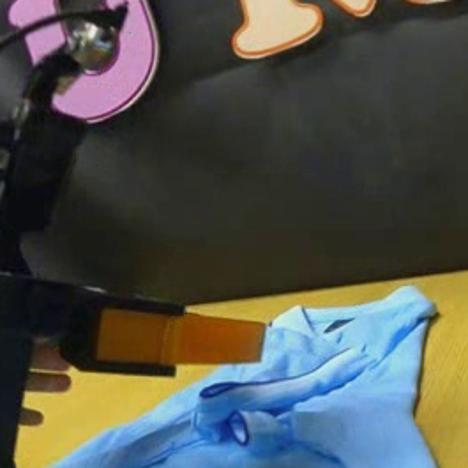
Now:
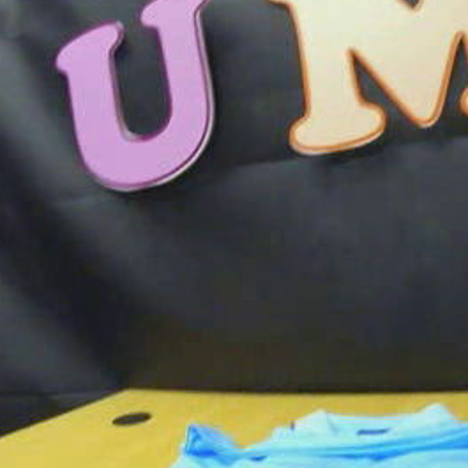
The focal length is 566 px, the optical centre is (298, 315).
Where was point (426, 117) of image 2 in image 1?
[362, 7]
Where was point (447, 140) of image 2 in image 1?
[388, 26]
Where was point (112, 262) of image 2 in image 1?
[92, 194]
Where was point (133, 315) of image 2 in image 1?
[121, 241]
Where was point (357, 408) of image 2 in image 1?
[335, 301]
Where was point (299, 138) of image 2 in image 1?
[242, 46]
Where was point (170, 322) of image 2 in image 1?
[155, 242]
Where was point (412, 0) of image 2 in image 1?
out of view
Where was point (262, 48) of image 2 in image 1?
out of view
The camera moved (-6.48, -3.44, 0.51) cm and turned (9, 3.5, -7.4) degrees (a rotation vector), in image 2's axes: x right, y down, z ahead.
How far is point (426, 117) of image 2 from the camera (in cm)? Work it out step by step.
Same point in image 1: (362, 7)
Lens distortion: too large to triangulate
Depth by eye ≈ 60.5 cm
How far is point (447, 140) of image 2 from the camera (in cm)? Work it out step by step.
Same point in image 1: (388, 26)
Lens distortion: too large to triangulate
Depth by eye ≈ 60.2 cm
